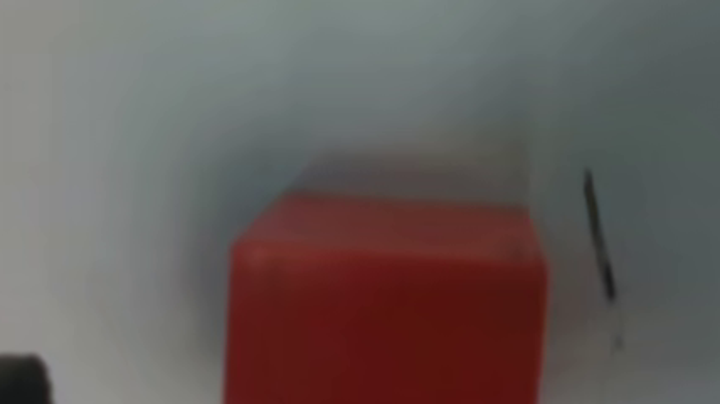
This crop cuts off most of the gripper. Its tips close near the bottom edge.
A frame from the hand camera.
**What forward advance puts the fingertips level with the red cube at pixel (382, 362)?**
Close to 5 millimetres.

